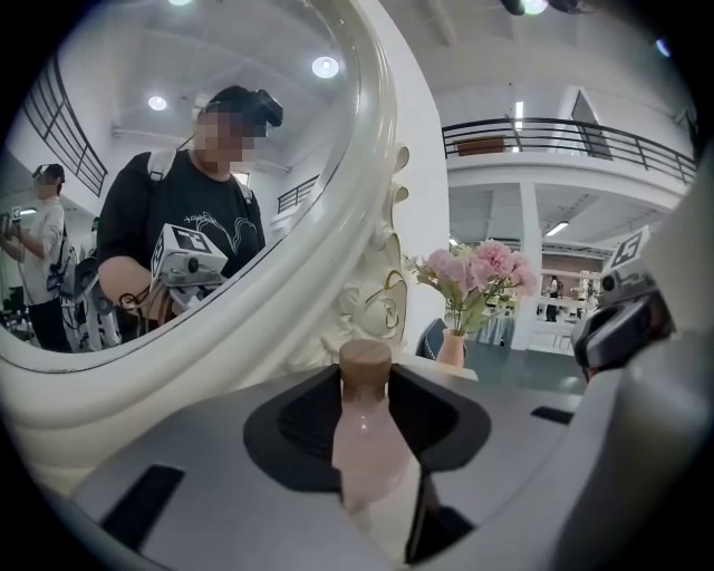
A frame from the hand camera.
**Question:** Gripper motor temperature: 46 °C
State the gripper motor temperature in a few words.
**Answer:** 46 °C

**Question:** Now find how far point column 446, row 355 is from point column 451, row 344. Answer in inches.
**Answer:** 1.0

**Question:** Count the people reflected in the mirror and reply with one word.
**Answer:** Two

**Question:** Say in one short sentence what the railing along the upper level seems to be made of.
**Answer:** The railing seems to be made of dark metal.

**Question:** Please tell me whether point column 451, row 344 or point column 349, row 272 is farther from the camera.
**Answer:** point column 451, row 344

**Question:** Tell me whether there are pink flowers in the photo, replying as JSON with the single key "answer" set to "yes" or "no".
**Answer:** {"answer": "yes"}

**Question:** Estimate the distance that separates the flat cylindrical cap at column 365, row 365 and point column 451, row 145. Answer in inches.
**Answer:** 150.1

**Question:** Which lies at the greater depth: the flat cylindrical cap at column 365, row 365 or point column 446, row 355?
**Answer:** point column 446, row 355

